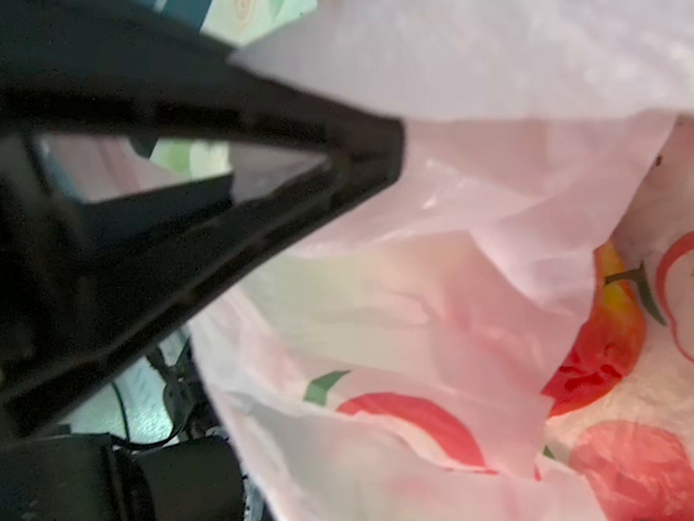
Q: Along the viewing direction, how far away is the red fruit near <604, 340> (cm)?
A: 18 centimetres
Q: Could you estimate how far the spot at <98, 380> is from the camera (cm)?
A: 10 centimetres
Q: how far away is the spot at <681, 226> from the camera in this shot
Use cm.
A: 18 centimetres
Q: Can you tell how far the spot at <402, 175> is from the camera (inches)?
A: 4 inches
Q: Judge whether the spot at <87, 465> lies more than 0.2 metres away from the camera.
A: yes
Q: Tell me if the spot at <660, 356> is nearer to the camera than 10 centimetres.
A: no
